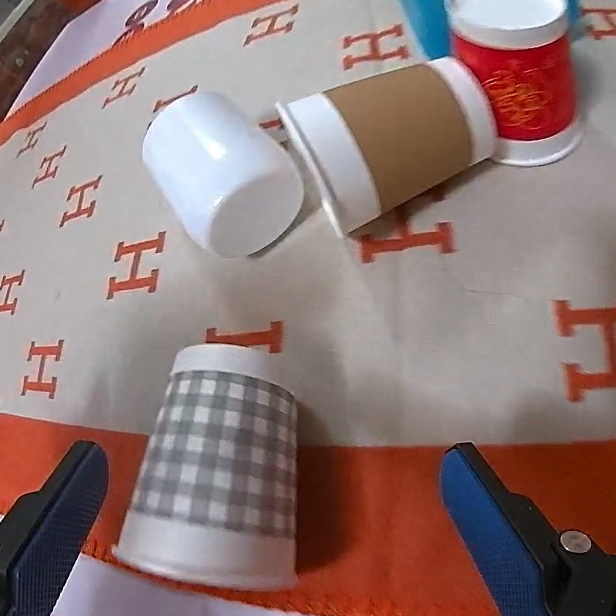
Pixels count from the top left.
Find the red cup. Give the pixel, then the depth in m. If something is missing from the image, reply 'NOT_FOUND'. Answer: column 519, row 76, 0.145 m
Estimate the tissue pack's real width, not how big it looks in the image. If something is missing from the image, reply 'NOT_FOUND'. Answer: NOT_FOUND
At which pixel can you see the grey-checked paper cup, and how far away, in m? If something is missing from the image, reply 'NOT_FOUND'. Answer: column 218, row 472, 0.145 m
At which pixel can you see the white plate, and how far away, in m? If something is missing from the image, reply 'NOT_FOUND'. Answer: NOT_FOUND
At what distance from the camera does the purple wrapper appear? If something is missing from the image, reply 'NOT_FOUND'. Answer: NOT_FOUND
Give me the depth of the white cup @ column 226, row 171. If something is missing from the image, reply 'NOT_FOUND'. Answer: approx. 0.201 m
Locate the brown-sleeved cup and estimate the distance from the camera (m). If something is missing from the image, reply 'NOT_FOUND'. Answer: column 394, row 142, 0.164 m
